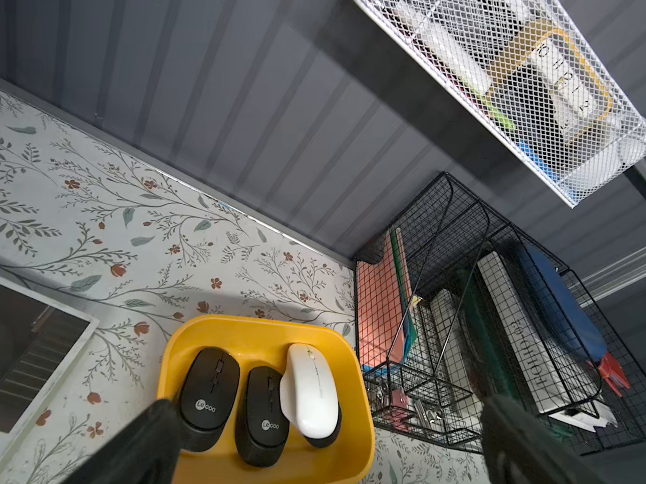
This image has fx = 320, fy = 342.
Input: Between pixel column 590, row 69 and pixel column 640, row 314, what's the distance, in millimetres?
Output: Roughly 568 millimetres
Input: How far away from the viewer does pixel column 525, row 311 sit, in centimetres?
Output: Roughly 53.0 centimetres
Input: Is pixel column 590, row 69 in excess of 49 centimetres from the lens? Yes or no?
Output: No
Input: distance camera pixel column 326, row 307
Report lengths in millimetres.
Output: Roughly 547 millimetres
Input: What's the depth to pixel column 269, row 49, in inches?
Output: Roughly 16.6 inches
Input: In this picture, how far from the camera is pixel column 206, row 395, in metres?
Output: Roughly 0.329 metres
